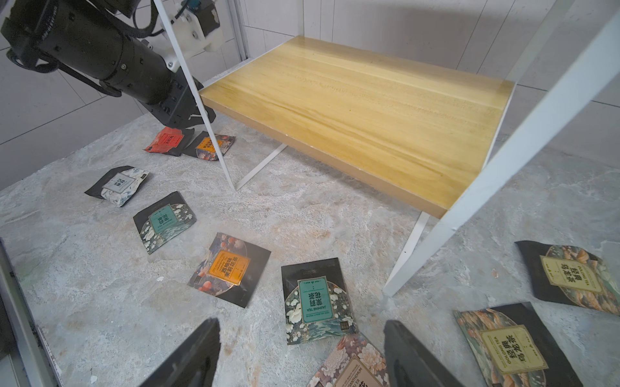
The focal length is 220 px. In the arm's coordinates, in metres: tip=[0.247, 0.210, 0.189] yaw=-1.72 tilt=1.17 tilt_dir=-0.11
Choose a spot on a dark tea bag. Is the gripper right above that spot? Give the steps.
Dark tea bag: at (166, 218)
Where the gripper would land: (313, 372)
Offset right in the image ≈ -0.242 m
Offset up in the image ≈ 0.194 m
Image right, in the arm's axes = (cos(yaw), sin(yaw)) = (cos(-1.72), sin(-1.72)) = (-0.149, -0.989)
Image up, in the arm's axes = (-sin(yaw), cos(yaw)) = (0.989, -0.149)
Move = offset right × image right + offset up × image up = -0.242 × (-0.149, -0.989) + 0.194 × (0.989, -0.149) = (0.228, 0.210) m
Goal = tip + move = (0.247, 0.210) + (0.228, 0.210) = (0.475, 0.420) m
Length of the move = √(0.228² + 0.210²) = 0.310 m
Lined up (within 0.02 m)? 0.310 ≥ 0.02, so no
